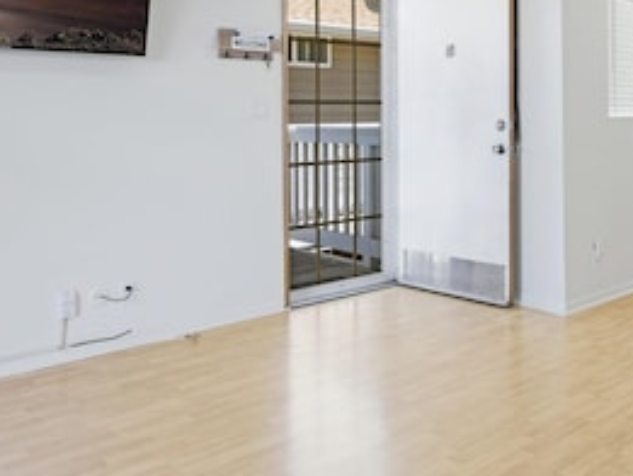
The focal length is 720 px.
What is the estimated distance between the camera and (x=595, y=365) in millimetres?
3495

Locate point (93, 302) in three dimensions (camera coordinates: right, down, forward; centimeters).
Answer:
(-112, 30, 407)

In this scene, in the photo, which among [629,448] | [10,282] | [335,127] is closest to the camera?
[629,448]

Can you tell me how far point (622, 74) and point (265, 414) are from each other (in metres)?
3.24

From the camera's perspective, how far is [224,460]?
2848mm

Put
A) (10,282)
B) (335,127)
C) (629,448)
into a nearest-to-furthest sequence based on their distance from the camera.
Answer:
1. (629,448)
2. (10,282)
3. (335,127)

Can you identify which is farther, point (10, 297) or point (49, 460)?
point (10, 297)

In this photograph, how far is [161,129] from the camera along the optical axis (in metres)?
4.16

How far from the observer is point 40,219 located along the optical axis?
3859mm

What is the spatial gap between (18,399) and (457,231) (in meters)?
2.63

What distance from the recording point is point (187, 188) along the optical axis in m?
4.29

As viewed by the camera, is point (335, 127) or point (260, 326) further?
point (335, 127)

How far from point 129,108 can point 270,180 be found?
950 millimetres

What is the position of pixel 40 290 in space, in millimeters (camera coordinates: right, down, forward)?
(-1326, 226, 3913)

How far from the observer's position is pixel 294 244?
18.5ft

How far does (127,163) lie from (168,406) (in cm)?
138

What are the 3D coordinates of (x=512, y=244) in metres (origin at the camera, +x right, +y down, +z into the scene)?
(1.25, 0.04, 4.48)

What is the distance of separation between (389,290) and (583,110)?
1.84m

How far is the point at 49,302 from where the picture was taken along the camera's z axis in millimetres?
3949

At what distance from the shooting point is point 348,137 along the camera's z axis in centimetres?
534

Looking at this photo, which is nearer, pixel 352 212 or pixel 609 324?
pixel 609 324

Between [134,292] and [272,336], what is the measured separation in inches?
30.7

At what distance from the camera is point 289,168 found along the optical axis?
4.69m
